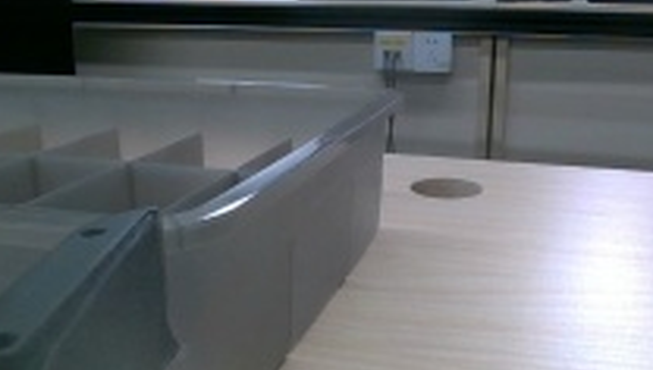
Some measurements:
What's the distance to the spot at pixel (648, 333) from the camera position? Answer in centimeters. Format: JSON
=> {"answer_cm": 26.6}
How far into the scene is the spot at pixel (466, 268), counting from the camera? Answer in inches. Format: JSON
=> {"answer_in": 13.2}
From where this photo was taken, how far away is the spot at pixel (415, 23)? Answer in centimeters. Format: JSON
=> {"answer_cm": 128.8}
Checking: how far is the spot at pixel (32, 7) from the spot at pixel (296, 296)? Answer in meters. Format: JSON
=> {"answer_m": 1.092}
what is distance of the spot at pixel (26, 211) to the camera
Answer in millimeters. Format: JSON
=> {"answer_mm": 179}
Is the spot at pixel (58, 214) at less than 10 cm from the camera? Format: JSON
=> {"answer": false}
